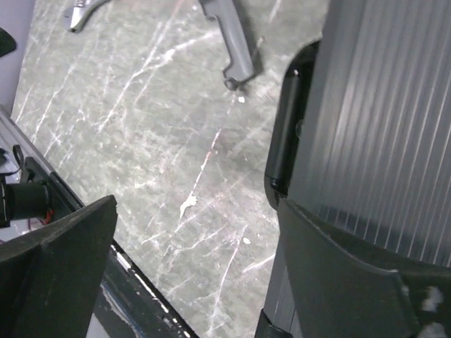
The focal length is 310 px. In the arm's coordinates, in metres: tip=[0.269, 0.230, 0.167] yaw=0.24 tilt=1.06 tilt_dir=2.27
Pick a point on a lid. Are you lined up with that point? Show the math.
Lid: at (413, 103)
Spot straight below the gripper: (310, 191)
Offset right in the image: about 0.085 m
Offset up in the image: about 0.048 m
Image right, in the arm's axes = (cos(yaw), sin(yaw)) = (cos(0.24), sin(0.24)) = (0.971, 0.238)
Image up, in the arm's axes = (-sin(yaw), cos(yaw)) = (-0.238, 0.971)
Move = offset right * image right + offset up * image up = 0.085 * (0.971, 0.238) + 0.048 * (-0.238, 0.971) = (0.071, 0.067) m
Target = tip + move = (0.269, 0.230) + (0.071, 0.067) = (0.340, 0.297) m
Length of the move = sqrt(0.071^2 + 0.067^2) = 0.098 m
Lined up (within 0.02 m)? 0.098 >= 0.02, so no
